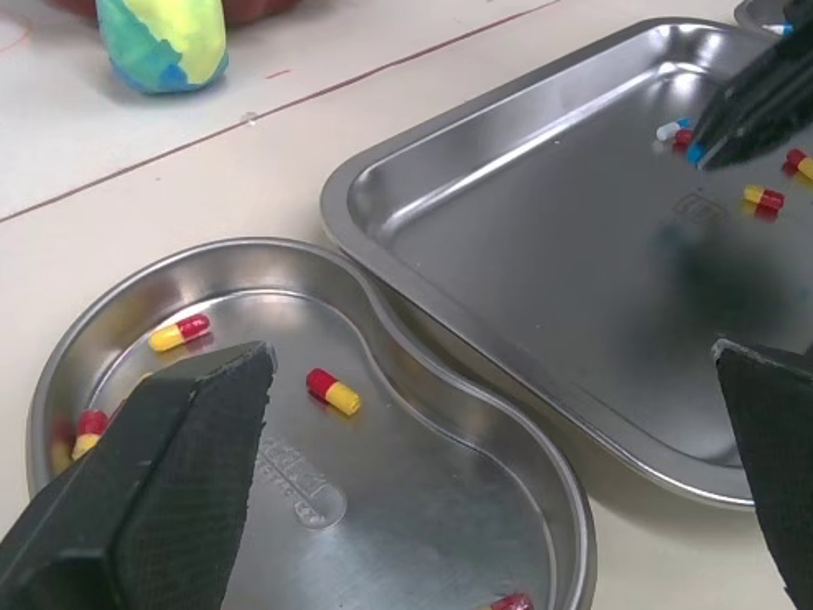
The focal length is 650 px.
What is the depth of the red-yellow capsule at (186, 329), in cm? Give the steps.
Physical span ≈ 2.0 cm
Opposite edges: (151, 344), (209, 321)
Apparent span = sqrt((209 - 151)^2 + (344 - 321)^2) = 62 px
Depth = focal length * physical span / apparent span = 650 * 2.0 / 62 = 21.0 cm
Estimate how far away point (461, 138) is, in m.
0.303
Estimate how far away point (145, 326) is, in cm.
22.1
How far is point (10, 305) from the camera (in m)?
0.233
